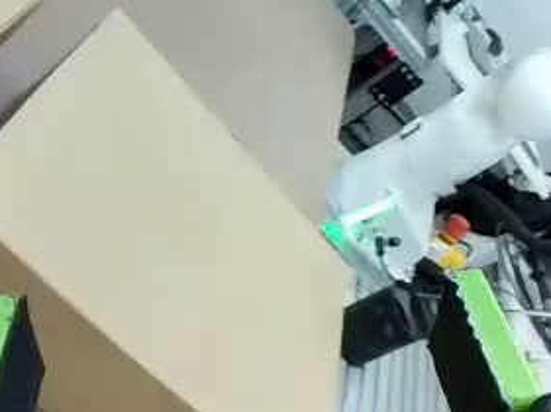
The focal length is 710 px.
Ranking point (138, 36) and point (153, 360) by distance from the camera, which comes out farther?
A: point (153, 360)
B: point (138, 36)
-> B
How far into the scene is point (150, 183), counting from the camera?
A: 177.1 centimeters
B: 82.6 centimeters
C: 380.1 centimeters
D: 38.5 centimeters
-> D
Point (546, 185) — depth?
A: 218.4 centimeters
B: 74.8 centimeters
C: 127.8 centimeters
D: 43.8 centimeters
-> A
What distance separates point (220, 226) from the camera?
A: 14.4 centimeters
B: 8.4 centimeters
C: 24.5 centimeters
D: 41.9 centimeters
-> D
How far back from the lens is point (463, 371)?
A: 6.3 centimeters
B: 12.7 centimeters
C: 25.4 centimeters
D: 51.0 centimeters
-> B
What depth would a depth sensor at the camera report for point (455, 32)?
A: 125.1 centimeters
B: 223.6 centimeters
-> B
